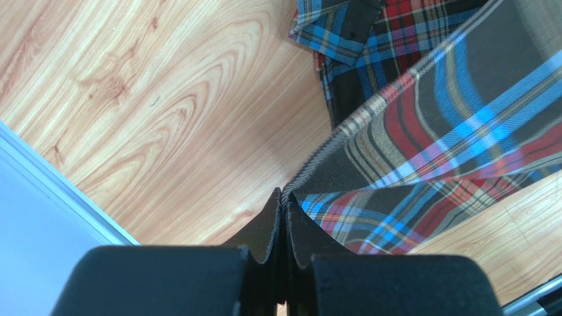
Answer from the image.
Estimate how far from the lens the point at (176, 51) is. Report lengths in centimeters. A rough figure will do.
25 centimeters
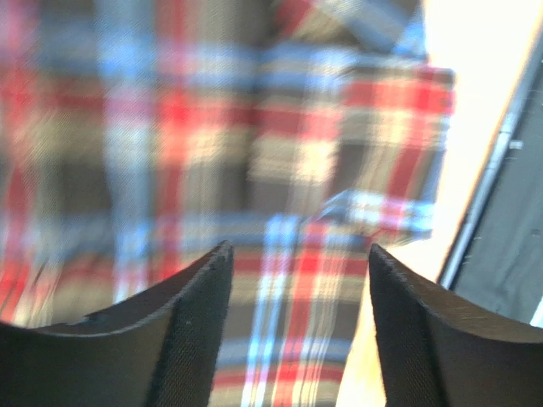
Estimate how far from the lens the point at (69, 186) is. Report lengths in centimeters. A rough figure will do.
26 centimeters
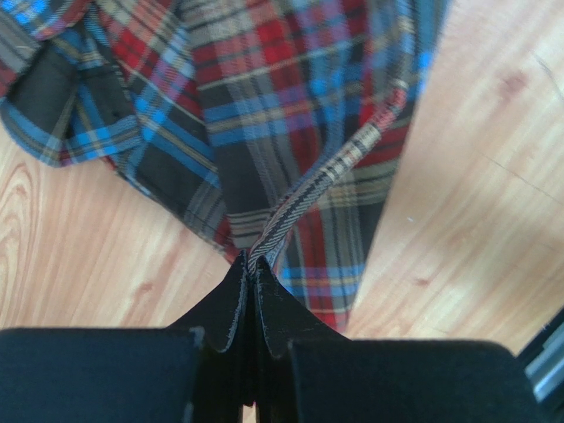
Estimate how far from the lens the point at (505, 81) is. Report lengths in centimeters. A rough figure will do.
23 centimeters
